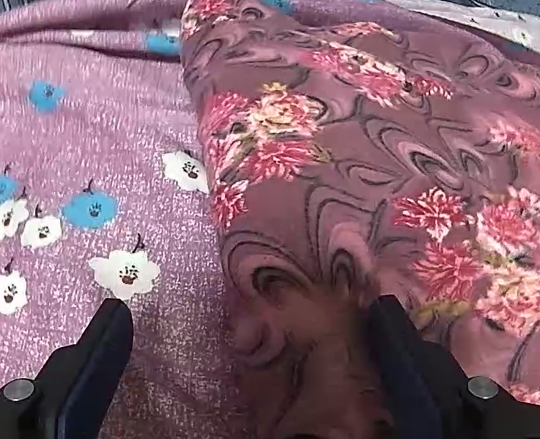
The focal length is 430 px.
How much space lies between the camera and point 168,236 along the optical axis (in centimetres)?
16.5

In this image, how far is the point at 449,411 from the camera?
0.241 ft

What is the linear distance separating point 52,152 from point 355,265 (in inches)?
5.79

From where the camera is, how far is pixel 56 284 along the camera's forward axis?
5.62 inches

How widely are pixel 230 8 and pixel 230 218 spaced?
140mm

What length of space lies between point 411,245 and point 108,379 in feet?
0.332

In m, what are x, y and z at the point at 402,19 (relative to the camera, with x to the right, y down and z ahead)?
(0.092, -0.134, 0.257)

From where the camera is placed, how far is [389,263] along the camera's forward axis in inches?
5.19

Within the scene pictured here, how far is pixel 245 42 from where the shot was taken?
198mm

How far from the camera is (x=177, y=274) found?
0.155 meters

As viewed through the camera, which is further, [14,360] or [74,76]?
[74,76]

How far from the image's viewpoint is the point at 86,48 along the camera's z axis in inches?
9.11

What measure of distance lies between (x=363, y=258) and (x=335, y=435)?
54mm

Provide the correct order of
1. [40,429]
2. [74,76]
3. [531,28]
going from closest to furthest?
1. [40,429]
2. [74,76]
3. [531,28]

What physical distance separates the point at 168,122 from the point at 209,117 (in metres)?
0.039

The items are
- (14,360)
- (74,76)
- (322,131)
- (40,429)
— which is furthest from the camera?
(74,76)

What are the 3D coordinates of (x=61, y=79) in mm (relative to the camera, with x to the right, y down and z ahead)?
(-118, -78, 212)

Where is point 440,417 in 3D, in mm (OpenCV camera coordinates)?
(34, 39, 73)

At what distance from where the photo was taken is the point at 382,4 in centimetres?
25.5

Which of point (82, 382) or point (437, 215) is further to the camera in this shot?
point (437, 215)

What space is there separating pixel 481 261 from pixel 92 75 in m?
0.218

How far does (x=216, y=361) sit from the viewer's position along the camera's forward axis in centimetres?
13.6

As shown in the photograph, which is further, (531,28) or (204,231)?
(531,28)
